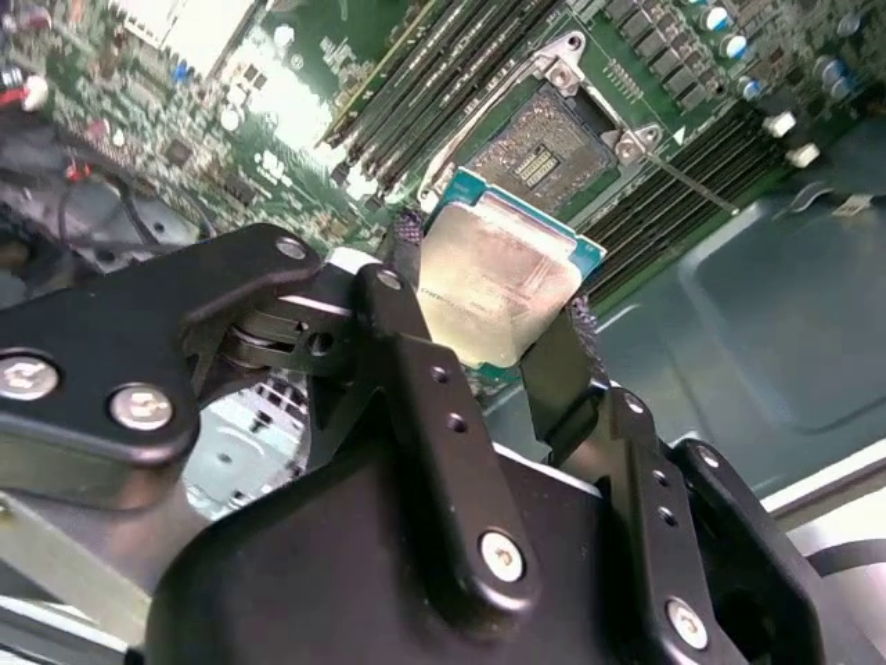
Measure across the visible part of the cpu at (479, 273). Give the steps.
Actual size: about 4.2 cm
Edge pixels: (422, 239), (554, 318)
Size in the image = sqrt((554 - 422)^2 + (318 - 239)^2) = 154 px
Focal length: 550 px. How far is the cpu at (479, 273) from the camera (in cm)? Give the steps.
Depth = focal length * actual size / size in the image = 550 * 4.2 / 154 = 15.0 cm
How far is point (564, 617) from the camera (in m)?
0.068
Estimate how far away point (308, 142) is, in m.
0.260
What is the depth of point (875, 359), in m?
0.181
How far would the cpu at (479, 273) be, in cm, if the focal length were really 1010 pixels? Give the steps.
Depth = focal length * actual size / size in the image = 1010 * 4.2 / 154 = 27.5 cm
